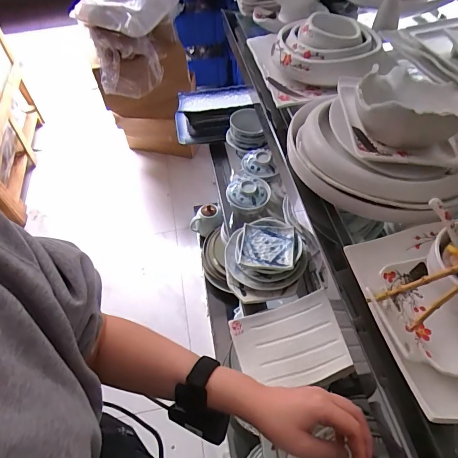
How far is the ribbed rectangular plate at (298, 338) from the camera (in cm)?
61.8
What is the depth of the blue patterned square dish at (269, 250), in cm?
82.9
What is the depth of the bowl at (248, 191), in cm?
97.4
